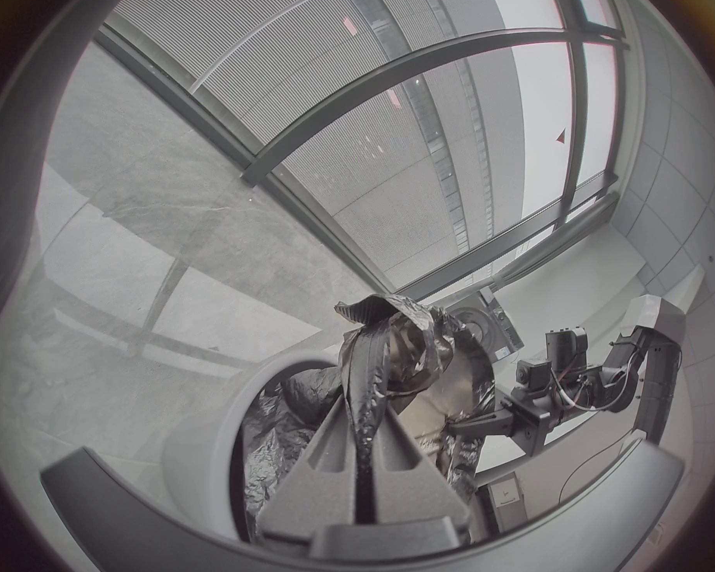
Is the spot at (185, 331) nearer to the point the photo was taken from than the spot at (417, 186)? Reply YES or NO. YES
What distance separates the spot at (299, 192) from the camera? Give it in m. ~0.847 meters
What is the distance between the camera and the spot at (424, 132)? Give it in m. ~0.740 meters
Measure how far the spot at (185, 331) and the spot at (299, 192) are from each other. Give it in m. ~0.764 meters
